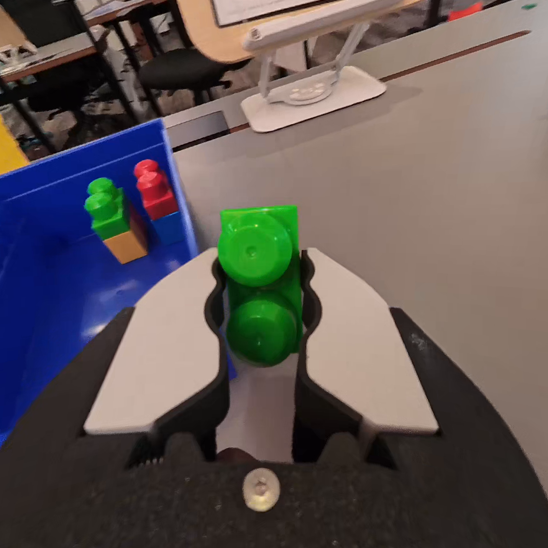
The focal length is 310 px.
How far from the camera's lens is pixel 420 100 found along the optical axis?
1.523 feet

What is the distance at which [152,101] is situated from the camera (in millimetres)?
2279

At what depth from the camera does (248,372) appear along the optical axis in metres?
0.240

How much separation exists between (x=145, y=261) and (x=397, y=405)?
336 mm

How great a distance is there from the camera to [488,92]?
44.0cm

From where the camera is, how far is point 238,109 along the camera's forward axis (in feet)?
1.911

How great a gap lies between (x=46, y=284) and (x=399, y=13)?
4.127 metres

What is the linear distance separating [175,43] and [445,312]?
5.113 m

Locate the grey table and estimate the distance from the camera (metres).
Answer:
[456, 225], 0.296 metres

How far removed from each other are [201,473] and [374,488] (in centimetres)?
2.8

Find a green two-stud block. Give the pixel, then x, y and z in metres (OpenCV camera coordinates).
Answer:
[258,285], at (-0.006, 0.004, 0.111)

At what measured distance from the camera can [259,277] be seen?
107 millimetres

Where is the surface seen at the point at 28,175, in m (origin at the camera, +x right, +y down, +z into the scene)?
(-0.276, -0.110, 0.340)

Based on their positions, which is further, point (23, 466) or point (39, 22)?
point (39, 22)

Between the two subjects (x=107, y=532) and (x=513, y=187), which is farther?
(x=513, y=187)

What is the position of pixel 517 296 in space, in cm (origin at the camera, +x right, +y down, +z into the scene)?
(18.5, 1.7, 23.9)

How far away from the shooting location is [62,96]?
2152mm

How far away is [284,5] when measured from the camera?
1.269 ft
